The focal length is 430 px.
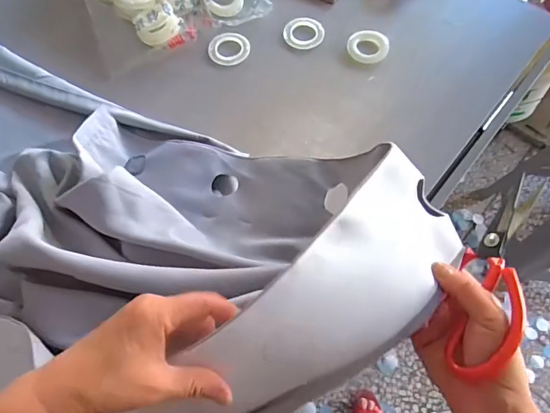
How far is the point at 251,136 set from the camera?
691 mm

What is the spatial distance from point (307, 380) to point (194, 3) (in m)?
0.642

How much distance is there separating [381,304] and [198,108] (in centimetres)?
49.8

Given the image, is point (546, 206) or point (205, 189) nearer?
point (205, 189)

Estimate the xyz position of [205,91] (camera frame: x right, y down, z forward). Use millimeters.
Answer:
(-115, -193, 724)

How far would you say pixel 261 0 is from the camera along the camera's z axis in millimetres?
779

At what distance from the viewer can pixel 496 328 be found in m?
0.315

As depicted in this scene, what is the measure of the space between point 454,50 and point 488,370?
612 mm

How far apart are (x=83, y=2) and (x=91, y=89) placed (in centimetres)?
16.9

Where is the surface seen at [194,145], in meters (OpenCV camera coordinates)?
(-0.117, -0.089, 0.630)

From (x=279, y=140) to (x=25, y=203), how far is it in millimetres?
357

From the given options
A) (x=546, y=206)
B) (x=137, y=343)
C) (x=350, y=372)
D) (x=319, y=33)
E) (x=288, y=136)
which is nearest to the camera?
(x=137, y=343)

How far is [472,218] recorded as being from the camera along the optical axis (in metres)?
1.513

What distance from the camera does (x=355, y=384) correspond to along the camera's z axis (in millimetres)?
1266

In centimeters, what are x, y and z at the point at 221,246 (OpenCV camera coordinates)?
(-6.9, 5.2, 56.1)

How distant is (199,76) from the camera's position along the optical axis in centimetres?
73.2

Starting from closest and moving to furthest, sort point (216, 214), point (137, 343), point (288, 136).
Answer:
point (137, 343)
point (216, 214)
point (288, 136)

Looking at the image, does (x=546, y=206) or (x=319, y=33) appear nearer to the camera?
(x=319, y=33)

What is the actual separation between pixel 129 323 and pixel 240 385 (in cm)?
10.4

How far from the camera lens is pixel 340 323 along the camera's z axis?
1.034 feet

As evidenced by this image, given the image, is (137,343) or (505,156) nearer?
(137,343)

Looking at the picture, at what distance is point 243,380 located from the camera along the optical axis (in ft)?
1.096

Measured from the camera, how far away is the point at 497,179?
1.549 meters
